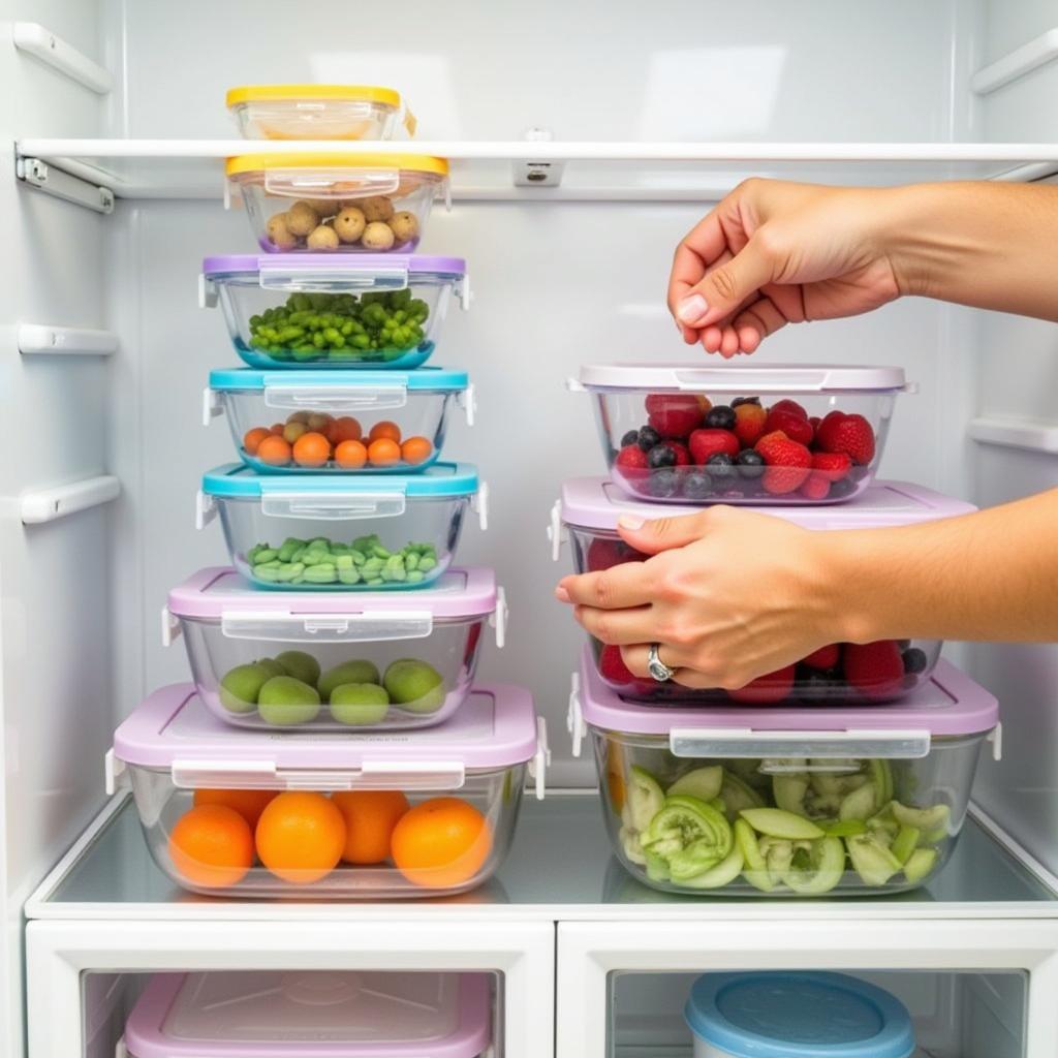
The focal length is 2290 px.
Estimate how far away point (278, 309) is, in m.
1.618
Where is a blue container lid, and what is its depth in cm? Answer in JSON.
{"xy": [342, 484], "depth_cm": 160.2}
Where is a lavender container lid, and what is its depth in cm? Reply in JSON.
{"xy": [224, 744], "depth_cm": 156.1}
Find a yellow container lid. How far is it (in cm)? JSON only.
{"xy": [337, 163], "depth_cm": 157.8}
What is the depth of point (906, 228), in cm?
157.6
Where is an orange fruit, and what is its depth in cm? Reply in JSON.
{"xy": [441, 842], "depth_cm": 154.8}
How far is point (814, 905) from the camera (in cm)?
155.0
